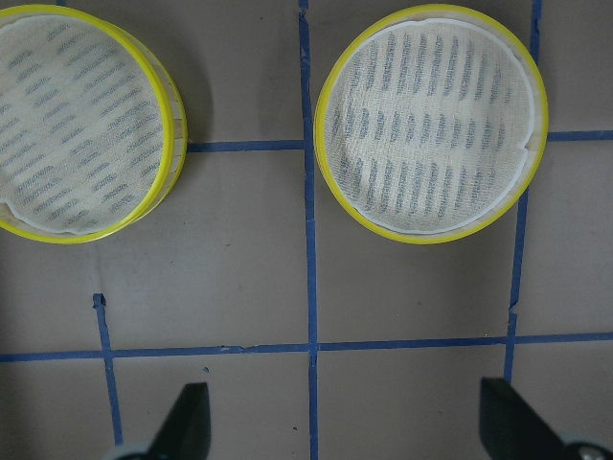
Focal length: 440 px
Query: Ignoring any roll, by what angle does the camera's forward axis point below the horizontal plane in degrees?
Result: 77 deg
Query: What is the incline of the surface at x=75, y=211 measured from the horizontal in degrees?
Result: 14 deg
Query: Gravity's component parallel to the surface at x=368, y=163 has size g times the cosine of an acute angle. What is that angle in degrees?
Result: 85 deg
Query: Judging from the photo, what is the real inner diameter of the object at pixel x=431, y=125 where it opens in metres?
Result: 0.216 m
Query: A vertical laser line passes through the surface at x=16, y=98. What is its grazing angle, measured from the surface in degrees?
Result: 79 deg
